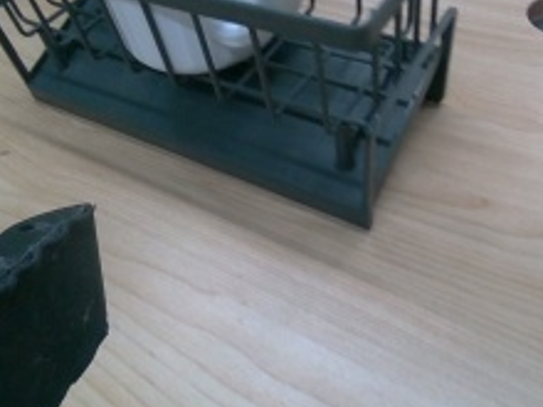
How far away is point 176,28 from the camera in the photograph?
229 millimetres

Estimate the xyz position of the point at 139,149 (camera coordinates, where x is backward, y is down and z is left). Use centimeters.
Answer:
(-29.8, -3.0, 7.1)

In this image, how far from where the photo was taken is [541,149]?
0.250m

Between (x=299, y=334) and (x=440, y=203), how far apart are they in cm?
8.8

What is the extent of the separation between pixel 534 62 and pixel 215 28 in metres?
0.184

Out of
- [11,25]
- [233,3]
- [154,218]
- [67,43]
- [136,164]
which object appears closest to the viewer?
[233,3]

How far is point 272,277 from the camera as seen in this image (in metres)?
0.232

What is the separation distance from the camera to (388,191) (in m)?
0.250

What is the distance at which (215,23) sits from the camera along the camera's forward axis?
0.713ft

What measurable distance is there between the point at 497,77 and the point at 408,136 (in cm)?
6.8

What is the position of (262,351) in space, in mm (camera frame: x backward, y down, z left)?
(-213, 58, 3)

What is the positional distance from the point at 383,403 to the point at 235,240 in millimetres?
97

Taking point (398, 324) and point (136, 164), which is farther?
point (136, 164)

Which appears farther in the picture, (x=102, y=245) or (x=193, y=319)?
(x=102, y=245)

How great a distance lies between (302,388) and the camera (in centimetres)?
20.1

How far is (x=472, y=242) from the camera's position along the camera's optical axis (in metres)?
0.225

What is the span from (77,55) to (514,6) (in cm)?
27.0

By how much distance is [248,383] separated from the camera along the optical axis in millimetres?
205

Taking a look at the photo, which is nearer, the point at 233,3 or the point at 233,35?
the point at 233,3

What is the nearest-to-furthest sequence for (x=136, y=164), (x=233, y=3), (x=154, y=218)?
(x=233, y=3) → (x=154, y=218) → (x=136, y=164)

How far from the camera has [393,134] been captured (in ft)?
0.780

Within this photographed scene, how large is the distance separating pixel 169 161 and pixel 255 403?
138mm

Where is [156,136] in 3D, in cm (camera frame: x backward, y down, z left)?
(-28.6, -3.5, 5.9)
